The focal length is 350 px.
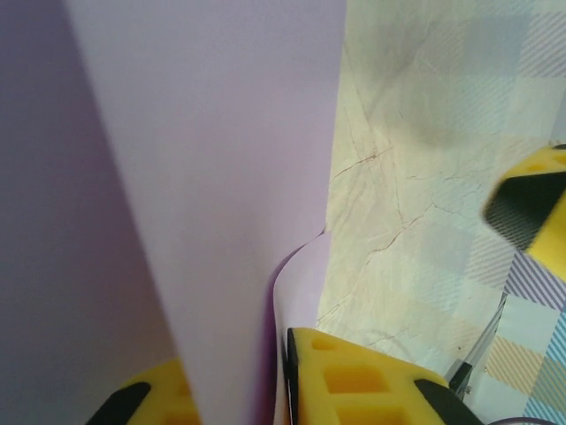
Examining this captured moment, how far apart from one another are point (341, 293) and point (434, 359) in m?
0.230

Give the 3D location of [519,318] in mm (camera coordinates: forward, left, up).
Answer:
(598, -420, -182)

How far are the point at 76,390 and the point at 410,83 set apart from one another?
148mm

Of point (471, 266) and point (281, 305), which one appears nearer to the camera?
point (281, 305)

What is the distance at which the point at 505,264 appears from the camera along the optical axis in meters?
0.489

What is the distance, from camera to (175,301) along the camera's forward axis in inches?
3.29

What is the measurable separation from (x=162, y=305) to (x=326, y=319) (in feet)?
0.261

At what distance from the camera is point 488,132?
24.4cm

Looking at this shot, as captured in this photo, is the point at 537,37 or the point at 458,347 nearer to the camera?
the point at 537,37

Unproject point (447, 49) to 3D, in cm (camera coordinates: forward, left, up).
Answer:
(15.7, -7.7, 7.5)

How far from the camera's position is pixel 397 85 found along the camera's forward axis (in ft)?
0.435

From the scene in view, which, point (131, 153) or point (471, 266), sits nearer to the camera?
point (131, 153)

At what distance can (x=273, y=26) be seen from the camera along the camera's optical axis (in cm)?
8.3

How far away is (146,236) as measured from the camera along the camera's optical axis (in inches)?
2.89

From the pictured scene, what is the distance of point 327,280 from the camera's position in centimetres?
13.3

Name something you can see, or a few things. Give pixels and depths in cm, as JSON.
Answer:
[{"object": "layers", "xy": [221, 195], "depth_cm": 8.5}]

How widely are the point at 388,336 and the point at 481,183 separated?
5.81 inches

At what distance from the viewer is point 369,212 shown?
14.4 cm
